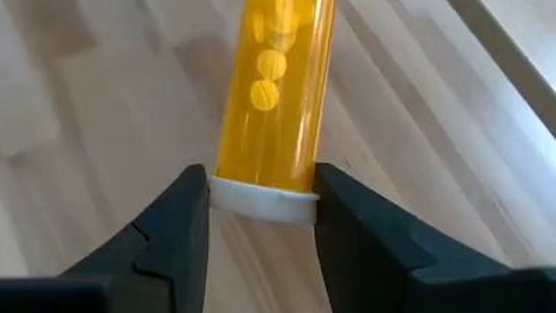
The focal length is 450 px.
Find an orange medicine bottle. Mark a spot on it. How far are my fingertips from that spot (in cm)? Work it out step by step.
Where the fingertips would meet: at (264, 183), depth ≈ 10.9 cm
Orange medicine bottle: at (262, 181), depth ≈ 9.4 cm
Forward = object depth − fingertip depth = 9.4 − 10.9 = -1.5 cm
Right of the fingertips ≈ -0.2 cm
Down from the fingertips ≈ -0.3 cm
Total distance = √(forward² + right² + down²) = √((-1.5)² + (-0.2)² + (-0.3)²) = 1.5 cm
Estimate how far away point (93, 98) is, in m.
0.290
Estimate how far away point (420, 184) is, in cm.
30.7
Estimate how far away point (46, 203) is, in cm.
26.0
